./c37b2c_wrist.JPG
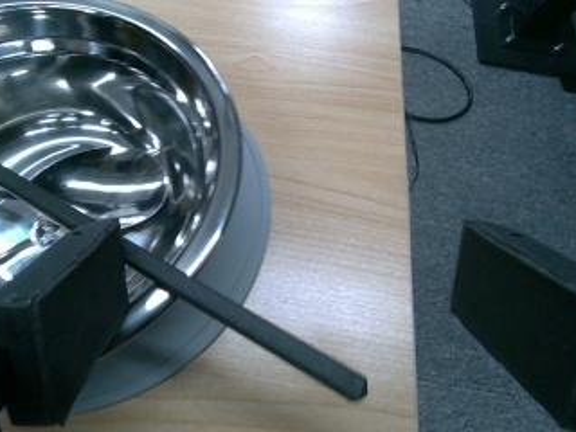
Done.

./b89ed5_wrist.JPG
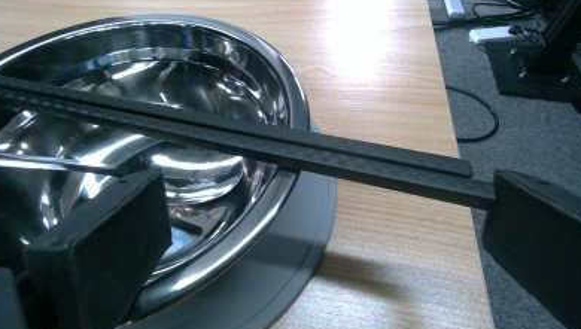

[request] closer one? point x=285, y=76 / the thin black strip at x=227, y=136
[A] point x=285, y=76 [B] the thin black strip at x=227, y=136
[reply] [B] the thin black strip at x=227, y=136
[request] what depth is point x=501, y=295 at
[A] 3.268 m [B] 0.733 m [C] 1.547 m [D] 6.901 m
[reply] [B] 0.733 m
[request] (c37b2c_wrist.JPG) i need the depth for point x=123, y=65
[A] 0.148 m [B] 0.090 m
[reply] [A] 0.148 m
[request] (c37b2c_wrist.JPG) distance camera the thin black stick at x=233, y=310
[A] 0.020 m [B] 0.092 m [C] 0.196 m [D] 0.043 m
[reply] [B] 0.092 m
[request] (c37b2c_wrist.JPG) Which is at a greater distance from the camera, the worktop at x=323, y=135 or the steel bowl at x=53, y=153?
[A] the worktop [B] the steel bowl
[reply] [A] the worktop
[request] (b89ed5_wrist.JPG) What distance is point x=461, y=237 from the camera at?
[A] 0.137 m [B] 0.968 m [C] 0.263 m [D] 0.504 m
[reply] [A] 0.137 m
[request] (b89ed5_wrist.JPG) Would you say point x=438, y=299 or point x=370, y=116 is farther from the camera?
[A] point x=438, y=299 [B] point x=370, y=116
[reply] [B] point x=370, y=116
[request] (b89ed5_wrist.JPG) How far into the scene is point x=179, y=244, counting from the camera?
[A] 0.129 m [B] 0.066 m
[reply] [A] 0.129 m
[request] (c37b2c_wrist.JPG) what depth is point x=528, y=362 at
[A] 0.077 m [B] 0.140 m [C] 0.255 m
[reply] [A] 0.077 m
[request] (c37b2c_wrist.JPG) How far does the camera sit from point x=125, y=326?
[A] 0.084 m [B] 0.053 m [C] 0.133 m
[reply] [A] 0.084 m
